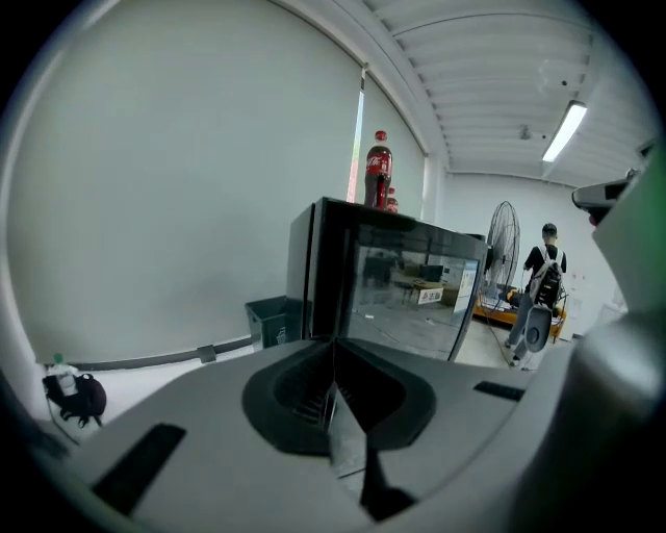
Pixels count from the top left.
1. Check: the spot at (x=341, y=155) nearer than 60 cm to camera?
No.
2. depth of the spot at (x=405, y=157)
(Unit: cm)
About 145.4 cm.
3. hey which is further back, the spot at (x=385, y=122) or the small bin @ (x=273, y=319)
The spot at (x=385, y=122).
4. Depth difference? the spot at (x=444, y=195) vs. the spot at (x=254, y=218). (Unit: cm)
About 198.2 cm.
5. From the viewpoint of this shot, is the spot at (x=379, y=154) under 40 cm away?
Yes.
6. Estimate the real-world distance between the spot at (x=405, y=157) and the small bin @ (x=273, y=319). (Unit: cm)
About 195.6 cm.
